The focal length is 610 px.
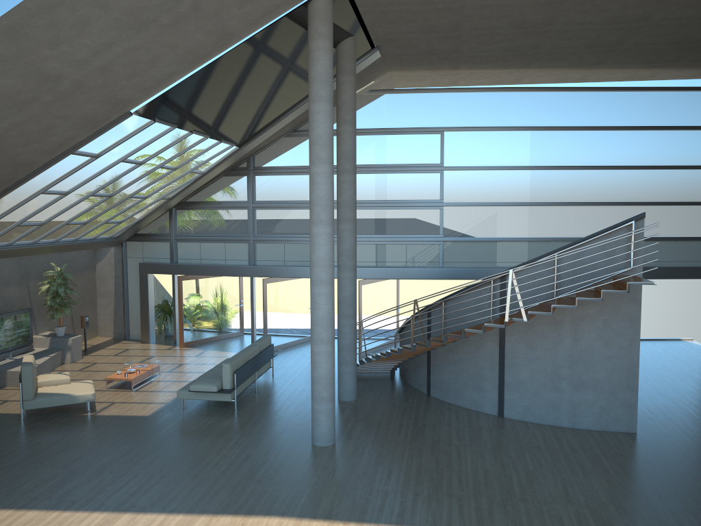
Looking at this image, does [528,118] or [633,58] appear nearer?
[633,58]

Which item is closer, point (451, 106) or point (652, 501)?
point (652, 501)

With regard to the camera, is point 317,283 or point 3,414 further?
point 3,414

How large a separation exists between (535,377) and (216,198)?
9.74m

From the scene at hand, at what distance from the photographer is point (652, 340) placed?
56.9ft

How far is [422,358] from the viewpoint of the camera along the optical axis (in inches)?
486

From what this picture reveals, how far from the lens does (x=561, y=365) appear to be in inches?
404

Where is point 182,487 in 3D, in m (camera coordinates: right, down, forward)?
(-2.25, 3.00, 8.12)

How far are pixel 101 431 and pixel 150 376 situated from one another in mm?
3123

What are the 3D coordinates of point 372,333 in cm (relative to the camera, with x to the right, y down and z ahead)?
(58, 185, 1586)

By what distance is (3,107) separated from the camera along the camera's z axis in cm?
757

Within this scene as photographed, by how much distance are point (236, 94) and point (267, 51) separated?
1.41 metres

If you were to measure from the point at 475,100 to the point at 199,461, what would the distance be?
35.0 feet

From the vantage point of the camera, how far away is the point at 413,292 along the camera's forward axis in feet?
92.2

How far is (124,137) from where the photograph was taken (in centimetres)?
1035

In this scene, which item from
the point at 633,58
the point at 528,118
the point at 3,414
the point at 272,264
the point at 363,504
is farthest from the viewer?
the point at 272,264

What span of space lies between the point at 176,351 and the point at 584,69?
41.3 feet

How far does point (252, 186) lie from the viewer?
16026 mm

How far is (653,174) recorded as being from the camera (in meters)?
15.2

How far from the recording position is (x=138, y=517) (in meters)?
7.32

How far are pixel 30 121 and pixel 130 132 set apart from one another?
6.97ft

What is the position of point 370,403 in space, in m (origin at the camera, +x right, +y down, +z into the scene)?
(0.37, 2.70, 11.65)

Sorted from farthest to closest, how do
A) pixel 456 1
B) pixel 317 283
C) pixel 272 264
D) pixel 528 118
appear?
pixel 272 264 → pixel 528 118 → pixel 456 1 → pixel 317 283
